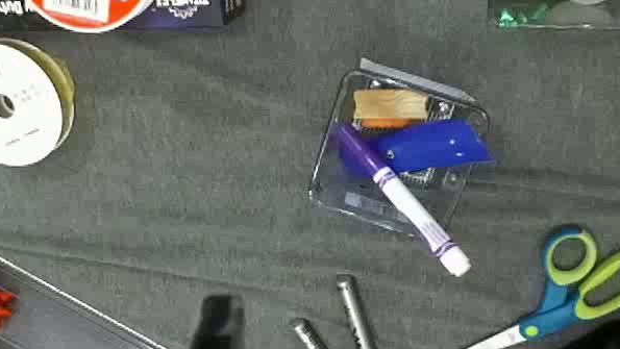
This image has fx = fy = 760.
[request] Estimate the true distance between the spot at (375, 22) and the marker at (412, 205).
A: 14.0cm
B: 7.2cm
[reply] A
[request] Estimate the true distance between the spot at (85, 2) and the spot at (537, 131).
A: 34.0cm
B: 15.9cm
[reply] A
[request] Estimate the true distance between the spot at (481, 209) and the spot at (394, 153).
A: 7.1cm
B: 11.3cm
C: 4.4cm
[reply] B
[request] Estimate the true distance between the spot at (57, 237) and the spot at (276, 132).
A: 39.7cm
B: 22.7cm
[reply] B
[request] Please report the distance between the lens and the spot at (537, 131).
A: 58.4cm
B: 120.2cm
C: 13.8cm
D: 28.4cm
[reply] A
